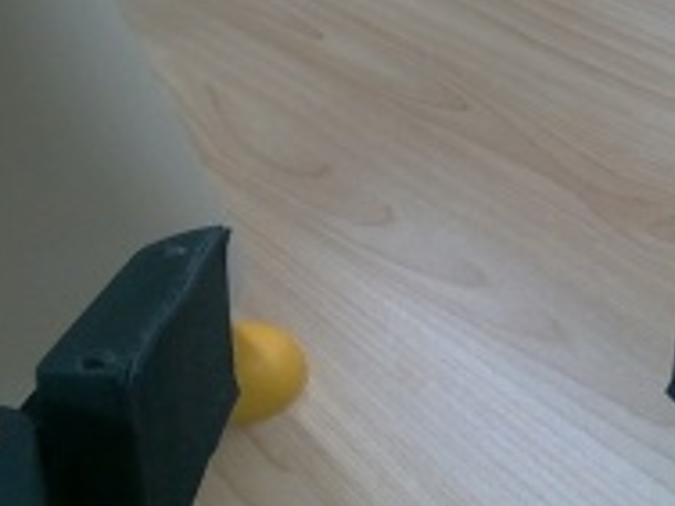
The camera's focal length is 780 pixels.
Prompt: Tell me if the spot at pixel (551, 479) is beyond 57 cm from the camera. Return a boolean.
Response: False

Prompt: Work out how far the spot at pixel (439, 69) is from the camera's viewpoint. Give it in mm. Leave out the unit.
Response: 354

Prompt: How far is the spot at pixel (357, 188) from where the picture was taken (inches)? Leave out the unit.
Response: 12.8

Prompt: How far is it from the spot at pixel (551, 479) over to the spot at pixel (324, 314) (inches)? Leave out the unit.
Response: 4.0

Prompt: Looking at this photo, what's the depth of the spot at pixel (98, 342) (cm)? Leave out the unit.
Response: 7.6

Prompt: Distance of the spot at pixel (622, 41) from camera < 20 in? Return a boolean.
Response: True

